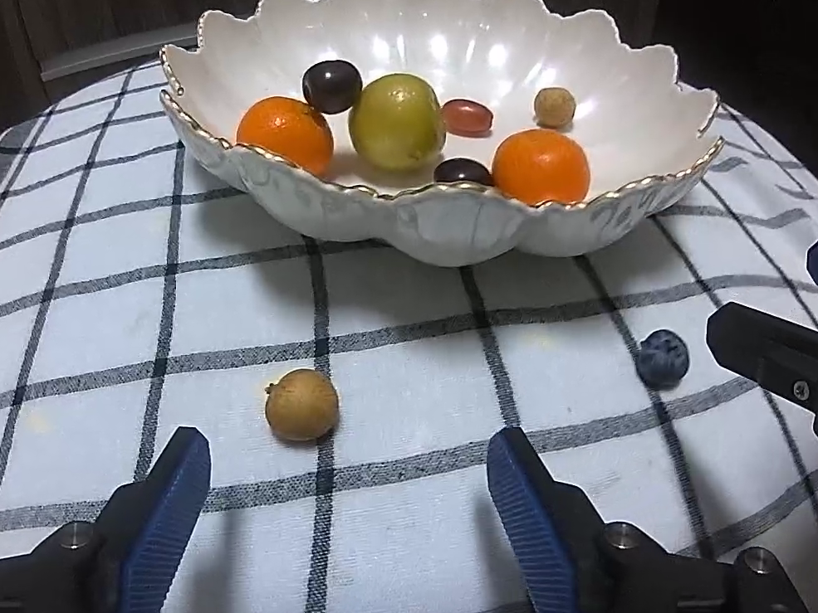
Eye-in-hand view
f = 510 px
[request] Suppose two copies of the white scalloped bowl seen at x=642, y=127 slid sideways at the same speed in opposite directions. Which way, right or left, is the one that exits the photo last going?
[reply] left
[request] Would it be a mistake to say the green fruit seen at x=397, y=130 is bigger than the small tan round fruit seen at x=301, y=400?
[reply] no
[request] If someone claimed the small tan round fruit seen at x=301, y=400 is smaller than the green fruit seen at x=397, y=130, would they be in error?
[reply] no
